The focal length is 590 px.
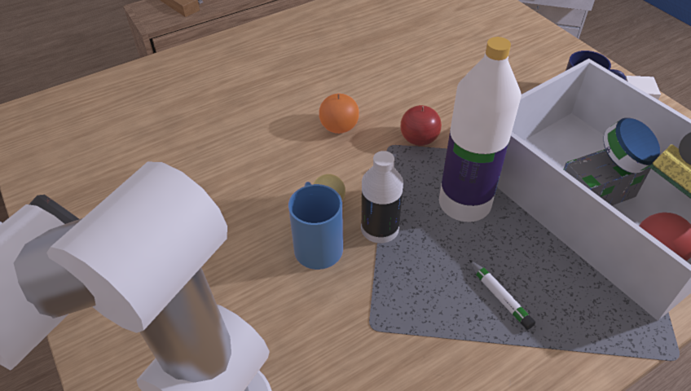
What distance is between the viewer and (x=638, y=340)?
82.6cm

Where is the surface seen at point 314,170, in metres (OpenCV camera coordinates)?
(-0.054, -0.044, 1.053)

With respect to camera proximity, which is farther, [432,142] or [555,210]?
[432,142]

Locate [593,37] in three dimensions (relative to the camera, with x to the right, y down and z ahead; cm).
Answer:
(109.8, -70.2, 263.0)

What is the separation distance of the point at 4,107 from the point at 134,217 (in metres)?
0.90

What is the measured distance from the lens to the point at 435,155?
3.524ft

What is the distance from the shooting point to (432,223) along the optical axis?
96.9 centimetres

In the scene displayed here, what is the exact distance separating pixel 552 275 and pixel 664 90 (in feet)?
6.05

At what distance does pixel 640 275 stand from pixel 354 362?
420 mm

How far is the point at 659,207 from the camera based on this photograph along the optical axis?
98.3cm

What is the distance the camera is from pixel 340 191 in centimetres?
96.2

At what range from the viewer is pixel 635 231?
0.81 metres

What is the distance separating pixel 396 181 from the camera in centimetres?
86.2

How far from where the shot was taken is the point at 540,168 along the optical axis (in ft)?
2.98

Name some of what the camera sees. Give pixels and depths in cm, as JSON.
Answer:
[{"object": "marker", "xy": [503, 296], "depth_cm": 85.7}, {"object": "can", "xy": [631, 145], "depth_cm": 90.3}, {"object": "bottle", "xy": [479, 134], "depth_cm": 82.9}]

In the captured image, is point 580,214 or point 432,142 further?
point 432,142

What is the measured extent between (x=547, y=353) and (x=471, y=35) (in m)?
0.77

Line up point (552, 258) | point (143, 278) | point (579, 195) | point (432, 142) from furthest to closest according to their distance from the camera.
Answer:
1. point (432, 142)
2. point (552, 258)
3. point (579, 195)
4. point (143, 278)
